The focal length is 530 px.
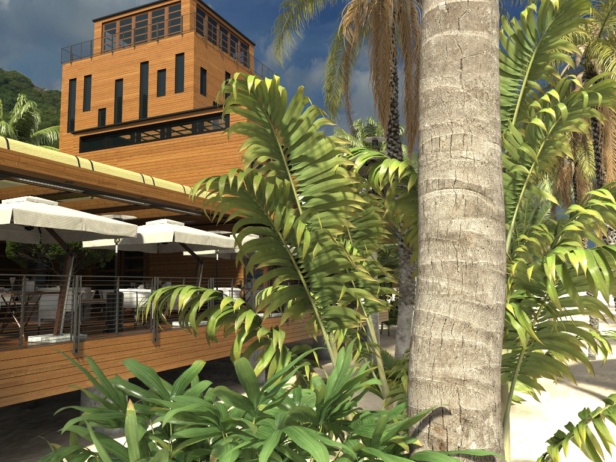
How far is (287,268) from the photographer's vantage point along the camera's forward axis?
3.84m

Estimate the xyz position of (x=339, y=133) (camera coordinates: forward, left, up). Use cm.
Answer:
(4331, -256, 711)

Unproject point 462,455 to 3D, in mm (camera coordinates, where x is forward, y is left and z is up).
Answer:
(2193, -637, -966)

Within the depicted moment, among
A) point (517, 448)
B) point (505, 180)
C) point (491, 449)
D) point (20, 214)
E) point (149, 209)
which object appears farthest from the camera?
point (149, 209)

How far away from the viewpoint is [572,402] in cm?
1212

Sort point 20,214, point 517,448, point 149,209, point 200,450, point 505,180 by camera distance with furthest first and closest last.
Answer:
point 149,209, point 517,448, point 20,214, point 505,180, point 200,450

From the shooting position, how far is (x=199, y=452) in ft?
8.10

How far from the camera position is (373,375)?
20.1 feet

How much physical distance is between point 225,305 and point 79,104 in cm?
3324

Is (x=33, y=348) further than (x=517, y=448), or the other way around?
(x=517, y=448)

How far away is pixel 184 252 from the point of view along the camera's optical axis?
14169mm

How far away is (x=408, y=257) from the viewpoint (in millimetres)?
12347

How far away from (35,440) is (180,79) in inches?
950

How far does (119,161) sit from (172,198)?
7797 millimetres

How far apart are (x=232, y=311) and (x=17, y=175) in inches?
320

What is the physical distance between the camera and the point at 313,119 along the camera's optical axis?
12.0 ft

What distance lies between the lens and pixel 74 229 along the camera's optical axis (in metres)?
8.03

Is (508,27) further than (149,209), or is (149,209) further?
(149,209)

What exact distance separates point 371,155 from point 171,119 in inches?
665

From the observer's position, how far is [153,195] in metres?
13.0

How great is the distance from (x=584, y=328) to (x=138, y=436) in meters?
35.2

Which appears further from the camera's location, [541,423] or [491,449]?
[541,423]

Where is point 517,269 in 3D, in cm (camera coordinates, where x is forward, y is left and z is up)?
(526, -206, -48)
